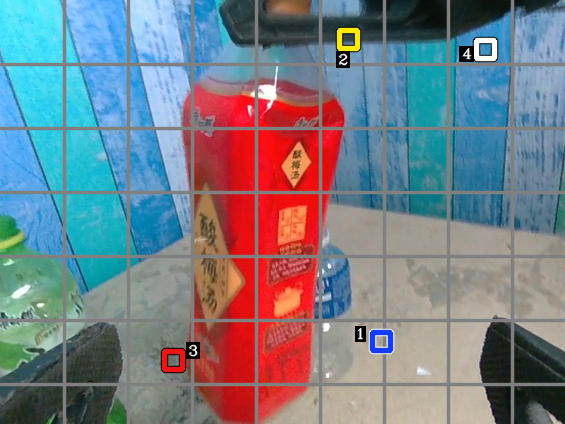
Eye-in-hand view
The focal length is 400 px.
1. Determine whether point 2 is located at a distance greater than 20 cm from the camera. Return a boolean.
false
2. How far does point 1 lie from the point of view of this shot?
approx. 42.6 cm
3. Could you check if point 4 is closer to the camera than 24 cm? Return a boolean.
false
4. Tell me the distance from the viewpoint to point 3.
approx. 43.9 cm
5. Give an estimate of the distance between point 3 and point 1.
approx. 22.7 cm
